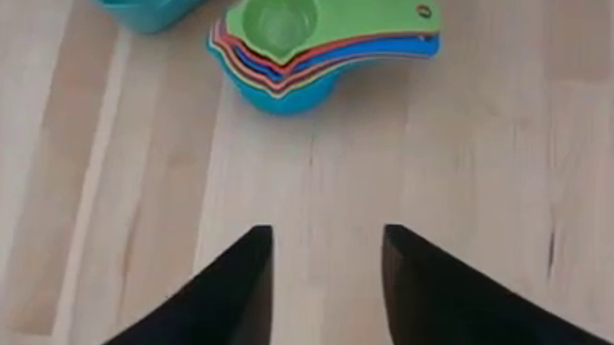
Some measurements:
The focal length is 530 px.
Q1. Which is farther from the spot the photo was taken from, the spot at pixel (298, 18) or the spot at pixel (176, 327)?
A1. spot at pixel (298, 18)

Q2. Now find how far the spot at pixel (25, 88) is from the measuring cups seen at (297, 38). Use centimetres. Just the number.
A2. 23.6

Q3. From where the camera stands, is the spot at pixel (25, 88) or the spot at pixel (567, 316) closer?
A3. spot at pixel (567, 316)

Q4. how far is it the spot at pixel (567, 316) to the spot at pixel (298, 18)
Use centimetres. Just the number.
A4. 25.8

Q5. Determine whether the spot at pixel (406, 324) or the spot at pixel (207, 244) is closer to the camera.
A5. spot at pixel (406, 324)

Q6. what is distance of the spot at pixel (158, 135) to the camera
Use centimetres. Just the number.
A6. 39.7

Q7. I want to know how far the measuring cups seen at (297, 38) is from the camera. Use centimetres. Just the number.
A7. 34.4

